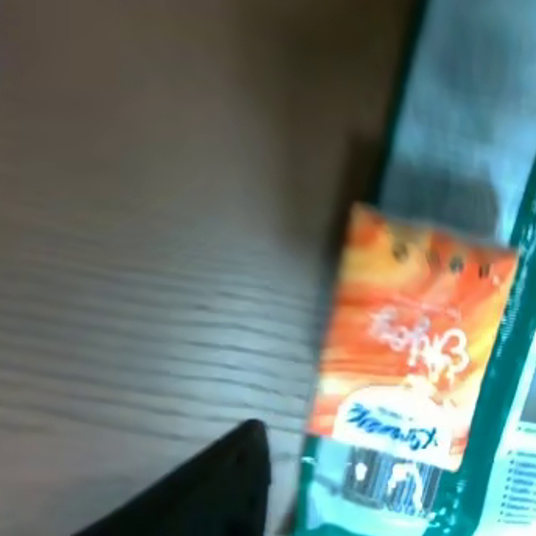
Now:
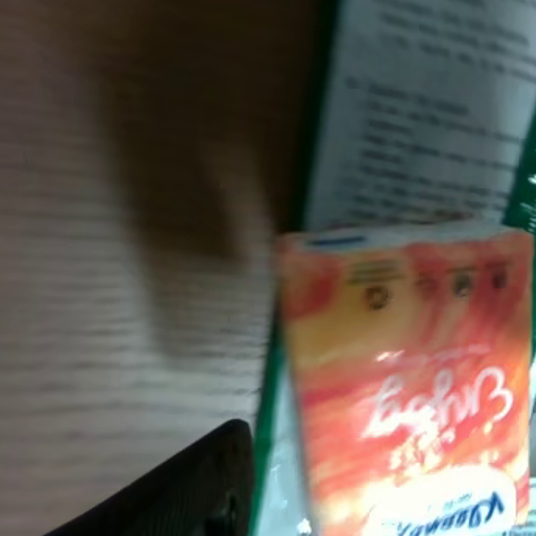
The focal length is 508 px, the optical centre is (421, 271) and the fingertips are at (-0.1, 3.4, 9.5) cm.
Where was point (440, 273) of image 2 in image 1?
[444, 252]
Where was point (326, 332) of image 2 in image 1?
[364, 262]
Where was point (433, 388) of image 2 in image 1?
[414, 325]
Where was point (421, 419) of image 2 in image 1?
[400, 344]
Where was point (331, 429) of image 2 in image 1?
[344, 326]
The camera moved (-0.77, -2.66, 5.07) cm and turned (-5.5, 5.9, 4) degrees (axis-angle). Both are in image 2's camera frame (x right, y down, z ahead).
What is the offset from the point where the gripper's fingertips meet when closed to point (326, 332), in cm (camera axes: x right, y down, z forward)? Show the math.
Match in image 1: (364, 262)
Lens distortion: small
Without the rotation = (364, 262) rotated by (5.5, -5.9, -4) degrees = (307, 218)
Shift in y = 218 − 332 = -114 px
Pixels from centre = 218 − 271 = -53 px
Depth = (focal length × move down − pixels from centre × move ahead) / shift = (508 × (-2.66) − (-53) × 5.07) / (-114) = (-1351.28 − (-268.71)) / (-114) = -1082.57 / (-114) = 9.5 cm
Right of the camera = (x − centre x) × depth / focal length = (326 − 421) × 9.5 / 508 = -1.8 cm
Down from the camera = (y − centre y) × depth / focal length = (332 − 271) × 9.5 / 508 = 1.1 cm
Offset = (right, down, depth) − fingertips = (-1.8, 1.1, 9.5) − (-0.1, 3.4, 9.5) = (-1.7, -2.3, 0.0) cm
Between the fingers? no
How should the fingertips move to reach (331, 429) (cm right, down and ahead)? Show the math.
Match in image 1: (344, 326)
Lens distortion: small
Without the rotation = (344, 326) rotated by (5.5, -5.9, -4) degrees = (293, 285)
Shift in y = 285 − 429 = -144 px
Pixels from centre = 285 − 271 = 14 px
Depth = (focal length × move down − pixels from centre × move ahead) / shift = (508 × (-2.66) − 14 × 5.07) / (-144) = (-1351.28 − 70.98) / (-144) = -1422.26 / (-144) = 9.9 cm
Right of the camera = (x − centre x) × depth / focal length = (331 − 421) × 9.9 / 508 = -1.8 cm
Down from the camera = (y − centre y) × depth / focal length = (429 − 271) × 9.9 / 508 = 3.1 cm
Offset = (right, down, depth) − fingertips = (-1.8, 3.1, 9.9) − (-0.1, 3.4, 9.5) = (-1.7, -0.3, 0.4) cm
Between the fingers? yes
